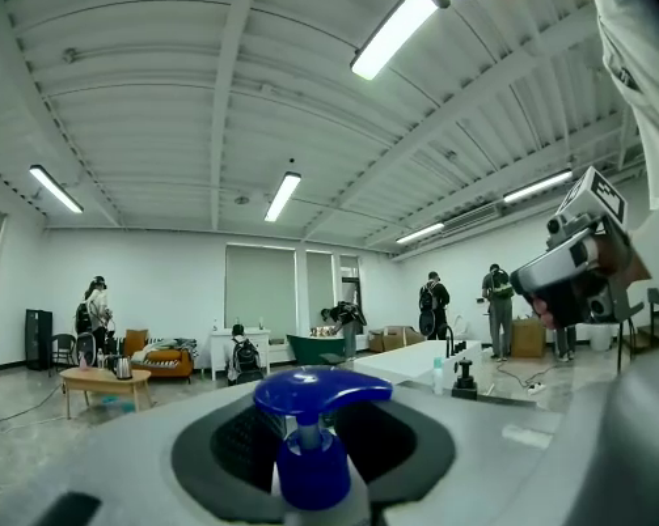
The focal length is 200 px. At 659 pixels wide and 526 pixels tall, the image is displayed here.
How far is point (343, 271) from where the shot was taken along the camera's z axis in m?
5.192

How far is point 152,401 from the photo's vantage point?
4.753 ft

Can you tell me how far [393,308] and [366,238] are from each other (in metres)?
2.112

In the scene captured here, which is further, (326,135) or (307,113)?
(326,135)

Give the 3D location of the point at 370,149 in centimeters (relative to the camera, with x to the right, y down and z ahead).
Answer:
(52.2, -140.1, 231.4)

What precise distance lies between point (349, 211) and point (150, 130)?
308.4 centimetres

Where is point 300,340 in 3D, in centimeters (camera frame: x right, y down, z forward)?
(-50.0, 140.2, 334.4)

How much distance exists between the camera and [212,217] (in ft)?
9.905

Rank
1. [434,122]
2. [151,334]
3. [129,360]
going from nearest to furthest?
[129,360], [434,122], [151,334]

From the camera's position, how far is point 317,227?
3.935 meters

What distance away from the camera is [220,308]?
11.069 ft

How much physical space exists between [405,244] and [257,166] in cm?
442.1

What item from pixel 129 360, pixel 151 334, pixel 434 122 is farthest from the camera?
pixel 151 334

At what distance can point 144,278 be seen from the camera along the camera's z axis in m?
2.721

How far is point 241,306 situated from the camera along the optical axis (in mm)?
3630

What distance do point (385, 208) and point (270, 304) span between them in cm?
302.6

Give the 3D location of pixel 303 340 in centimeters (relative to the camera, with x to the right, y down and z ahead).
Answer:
(-45.1, 139.9, 334.1)

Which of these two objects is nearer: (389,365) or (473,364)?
(389,365)

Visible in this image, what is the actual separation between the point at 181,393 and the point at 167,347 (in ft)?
2.873

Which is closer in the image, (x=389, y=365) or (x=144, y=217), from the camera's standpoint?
(x=389, y=365)

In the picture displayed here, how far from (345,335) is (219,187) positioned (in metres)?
3.570

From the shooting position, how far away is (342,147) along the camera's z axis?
7.339 feet

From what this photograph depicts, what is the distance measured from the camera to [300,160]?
2.378 meters
